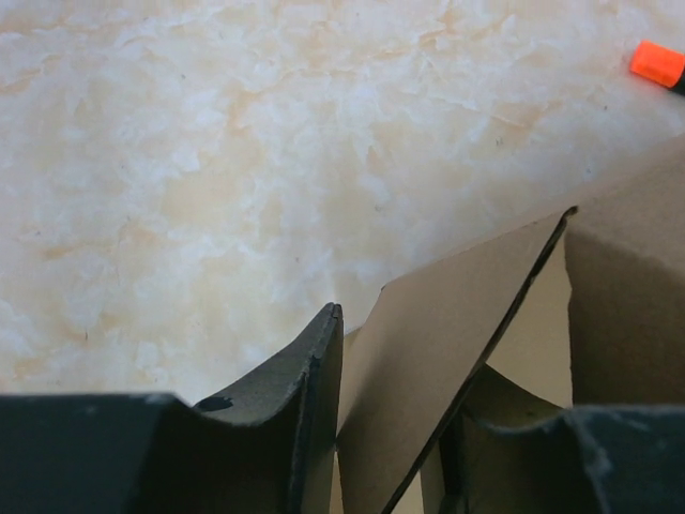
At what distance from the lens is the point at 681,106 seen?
324 mm

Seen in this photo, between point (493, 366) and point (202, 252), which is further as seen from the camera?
point (202, 252)

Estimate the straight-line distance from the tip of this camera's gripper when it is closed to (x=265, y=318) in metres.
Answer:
0.159

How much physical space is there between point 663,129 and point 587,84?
0.210ft

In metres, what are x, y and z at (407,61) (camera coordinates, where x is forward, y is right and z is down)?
(0.337, 0.048, -0.144)

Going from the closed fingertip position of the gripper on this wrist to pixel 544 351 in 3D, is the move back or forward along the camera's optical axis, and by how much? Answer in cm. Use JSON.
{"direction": "forward", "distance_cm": 12.5}

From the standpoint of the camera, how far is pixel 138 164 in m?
0.323

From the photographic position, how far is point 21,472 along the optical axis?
0.032 metres

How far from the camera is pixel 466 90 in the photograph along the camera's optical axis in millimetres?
331

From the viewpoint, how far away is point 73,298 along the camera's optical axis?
302 mm

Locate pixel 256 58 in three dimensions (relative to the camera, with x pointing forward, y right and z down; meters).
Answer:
(0.341, -0.062, -0.145)

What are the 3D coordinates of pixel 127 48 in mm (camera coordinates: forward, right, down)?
(345, -155, -151)

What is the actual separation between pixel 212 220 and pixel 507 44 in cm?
25.2

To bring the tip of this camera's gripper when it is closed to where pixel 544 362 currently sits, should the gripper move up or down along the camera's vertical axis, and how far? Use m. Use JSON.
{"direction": "down", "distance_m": 0.045}

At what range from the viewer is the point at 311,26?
0.347m

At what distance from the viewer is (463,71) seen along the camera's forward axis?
0.335 m

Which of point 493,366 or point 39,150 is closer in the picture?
point 493,366

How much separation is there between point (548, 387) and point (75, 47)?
1.312ft

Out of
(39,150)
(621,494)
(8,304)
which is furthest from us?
(39,150)

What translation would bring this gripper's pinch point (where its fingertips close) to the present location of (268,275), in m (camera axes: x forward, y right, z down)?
(0.153, -0.058, -0.007)

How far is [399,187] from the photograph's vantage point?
1.029 ft

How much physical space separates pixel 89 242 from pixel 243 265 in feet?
0.332

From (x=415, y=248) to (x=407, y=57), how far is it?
14.7cm

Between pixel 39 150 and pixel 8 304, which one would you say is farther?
pixel 39 150

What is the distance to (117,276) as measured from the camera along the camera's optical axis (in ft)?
0.998

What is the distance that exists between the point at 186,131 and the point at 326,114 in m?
0.098

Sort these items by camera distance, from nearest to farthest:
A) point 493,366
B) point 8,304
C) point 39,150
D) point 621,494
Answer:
point 621,494
point 493,366
point 8,304
point 39,150
